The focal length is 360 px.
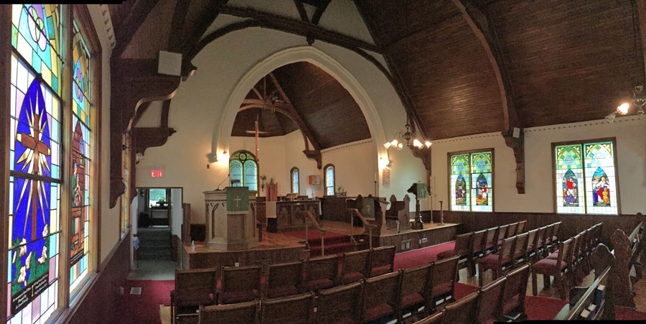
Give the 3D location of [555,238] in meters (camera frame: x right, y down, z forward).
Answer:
(4.74, 1.55, 7.45)

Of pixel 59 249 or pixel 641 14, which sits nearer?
pixel 59 249

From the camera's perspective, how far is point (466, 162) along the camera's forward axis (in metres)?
11.0

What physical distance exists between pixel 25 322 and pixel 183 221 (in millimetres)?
6177

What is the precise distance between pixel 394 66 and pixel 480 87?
8.18 ft

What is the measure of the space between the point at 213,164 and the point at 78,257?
5672mm

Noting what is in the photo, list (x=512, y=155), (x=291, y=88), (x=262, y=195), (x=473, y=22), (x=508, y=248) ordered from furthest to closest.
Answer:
(x=262, y=195) > (x=291, y=88) > (x=512, y=155) > (x=473, y=22) > (x=508, y=248)

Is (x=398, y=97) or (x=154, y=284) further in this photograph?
(x=398, y=97)

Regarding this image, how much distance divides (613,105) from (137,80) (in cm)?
980

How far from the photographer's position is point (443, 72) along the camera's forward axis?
9867mm

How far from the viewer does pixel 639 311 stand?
12.4 feet

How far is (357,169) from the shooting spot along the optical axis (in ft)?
40.0

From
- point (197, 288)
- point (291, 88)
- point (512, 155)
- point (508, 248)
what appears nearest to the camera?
point (197, 288)

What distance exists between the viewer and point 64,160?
85.8 inches

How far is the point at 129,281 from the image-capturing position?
6371 millimetres

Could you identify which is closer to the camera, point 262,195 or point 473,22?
point 473,22

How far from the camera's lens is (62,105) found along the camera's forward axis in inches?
85.9

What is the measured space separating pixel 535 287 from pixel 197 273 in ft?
13.6

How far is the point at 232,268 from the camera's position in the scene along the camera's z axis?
3572 mm

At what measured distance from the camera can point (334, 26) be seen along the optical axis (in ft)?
31.9

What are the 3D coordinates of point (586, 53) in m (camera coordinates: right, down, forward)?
(5.65, -2.32, 7.81)

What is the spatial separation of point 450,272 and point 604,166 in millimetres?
7329

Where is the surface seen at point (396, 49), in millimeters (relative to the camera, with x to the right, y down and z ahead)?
(2080, -3166, 10312)
